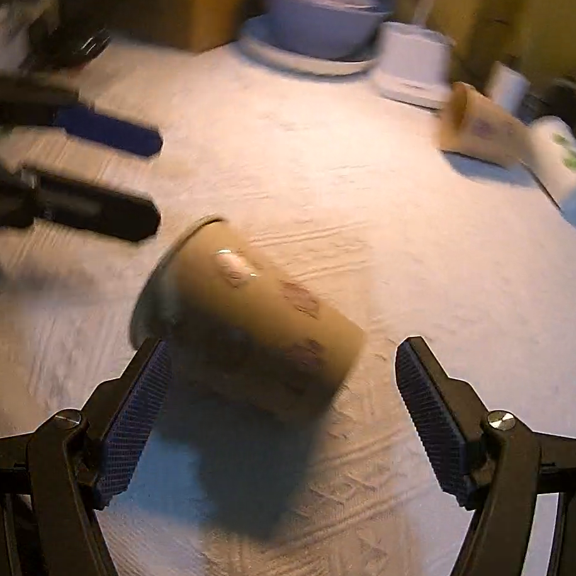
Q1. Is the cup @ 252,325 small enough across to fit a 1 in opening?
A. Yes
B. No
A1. B.

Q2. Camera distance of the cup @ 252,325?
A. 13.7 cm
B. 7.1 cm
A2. A.

